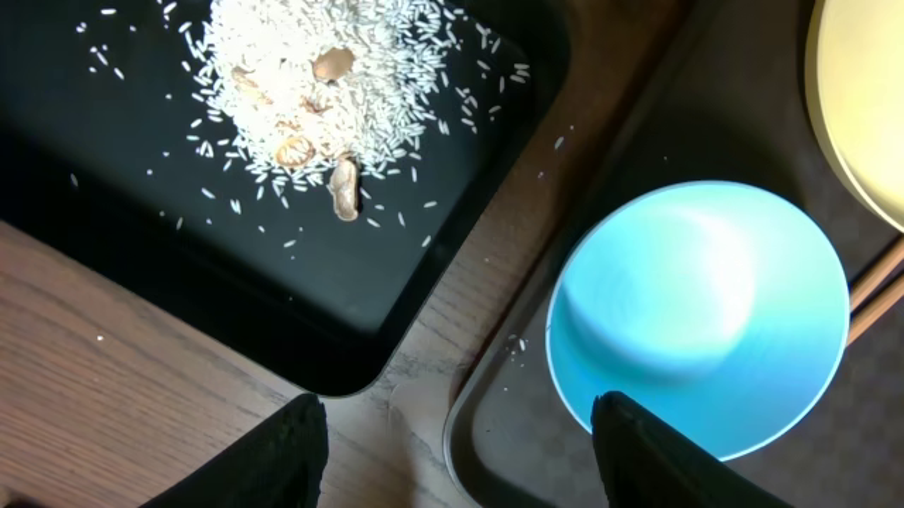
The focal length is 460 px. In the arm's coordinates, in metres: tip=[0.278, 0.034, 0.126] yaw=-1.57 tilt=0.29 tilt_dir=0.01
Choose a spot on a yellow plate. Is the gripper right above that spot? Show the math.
Yellow plate: at (855, 41)
Spot straight below the gripper: (454, 276)
Offset right in the picture ≈ 0.172 m
Offset up in the picture ≈ 0.111 m
Picture right, in the arm's axes = (cos(yaw), sin(yaw)) = (cos(-1.57), sin(-1.57)) = (0.001, -1.000)
Picture up, in the arm's axes = (-sin(yaw), cos(yaw)) = (1.000, 0.001)
Move = offset right · picture right + offset up · picture up = 0.172 · (0.001, -1.000) + 0.111 · (1.000, 0.001) = (0.111, -0.172) m
Goal = tip + move = (0.278, 0.034) + (0.111, -0.172) = (0.389, -0.138) m
Length of the move = √(0.111² + (-0.172)²) = 0.205 m
Lined up (within 0.02 m)? 0.205 ≥ 0.02, so no
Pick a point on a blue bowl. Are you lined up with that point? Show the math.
Blue bowl: at (698, 316)
Spot straight below the gripper: (454, 276)
Offset right in the picture ≈ 0.121 m
Offset up in the picture ≈ -0.017 m
Picture right, in the arm's axes = (cos(yaw), sin(yaw)) = (cos(-1.57), sin(-1.57)) = (0.001, -1.000)
Picture up, in the arm's axes = (-sin(yaw), cos(yaw)) = (1.000, 0.001)
Move = offset right · picture right + offset up · picture up = 0.121 · (0.001, -1.000) + (-0.017) · (1.000, 0.001) = (-0.017, -0.121) m
Goal = tip + move = (0.278, 0.034) + (-0.017, -0.121) = (0.261, -0.087) m
Length of the move = √((-0.017)² + (-0.121)²) = 0.122 m
Lined up (within 0.02 m)? 0.122 ≥ 0.02, so no
